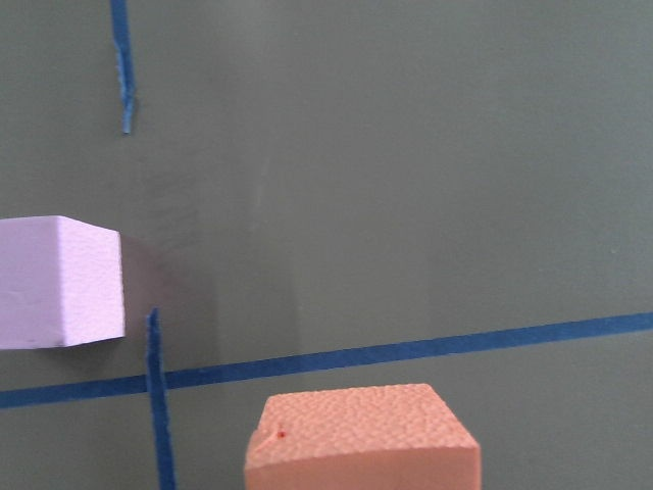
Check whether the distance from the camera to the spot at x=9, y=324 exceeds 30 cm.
No
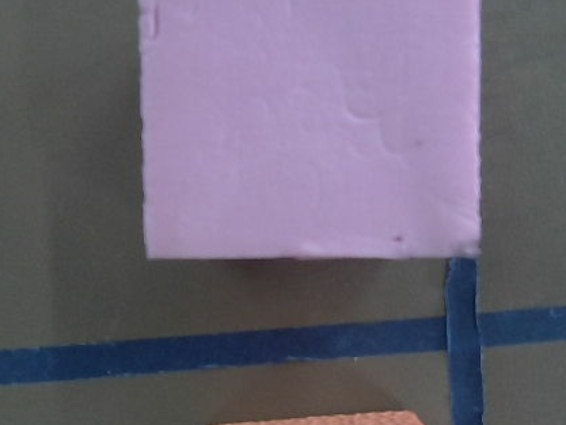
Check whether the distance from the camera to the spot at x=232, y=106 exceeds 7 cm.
Yes
